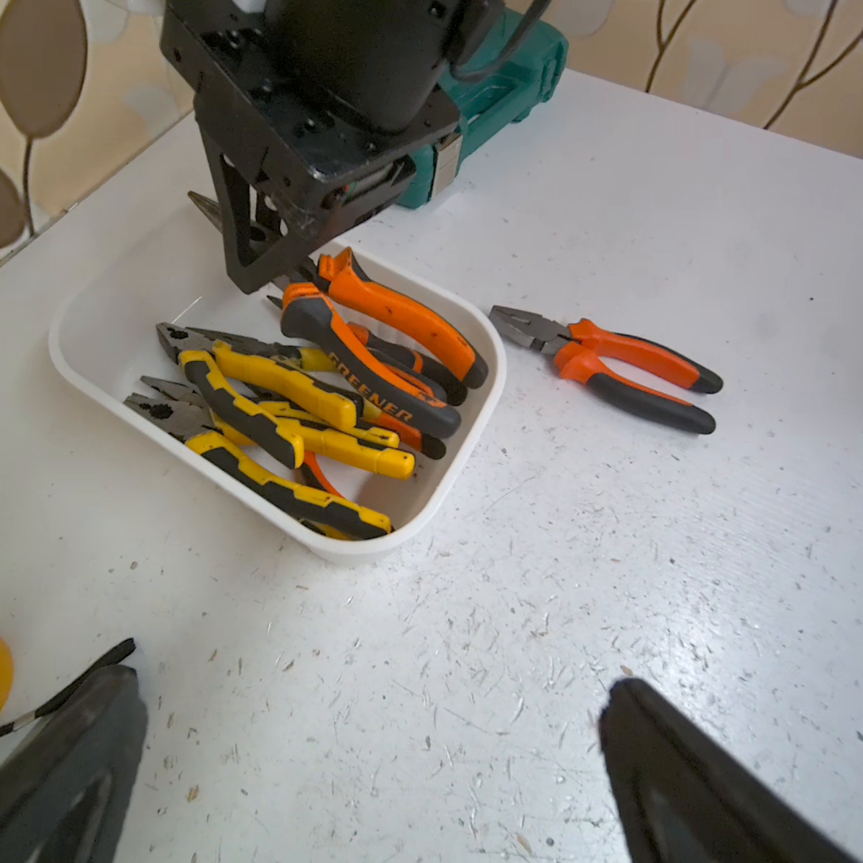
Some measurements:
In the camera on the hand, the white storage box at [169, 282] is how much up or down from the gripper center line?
That's 20mm up, gripper frame.
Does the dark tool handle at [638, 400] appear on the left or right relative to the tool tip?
Right, I think.
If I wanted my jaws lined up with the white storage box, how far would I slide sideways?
I'd say 144mm left.
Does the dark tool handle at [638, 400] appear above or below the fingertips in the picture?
In the picture, the dark tool handle at [638, 400] is above the fingertips.
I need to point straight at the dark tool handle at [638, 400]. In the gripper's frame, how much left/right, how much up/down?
The in-plane displacement from the gripper axis to the dark tool handle at [638, 400] amounts to 173mm right and 41mm down.
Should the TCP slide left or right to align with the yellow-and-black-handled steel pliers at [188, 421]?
My answer: left.
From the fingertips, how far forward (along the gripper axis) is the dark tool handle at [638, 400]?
228mm from the fingertips.
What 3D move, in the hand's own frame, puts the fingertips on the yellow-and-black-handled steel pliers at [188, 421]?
Move the gripper 110mm left, 36mm down and 190mm forward.
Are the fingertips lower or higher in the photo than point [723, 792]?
In the photo, the fingertips appear higher than point [723, 792].
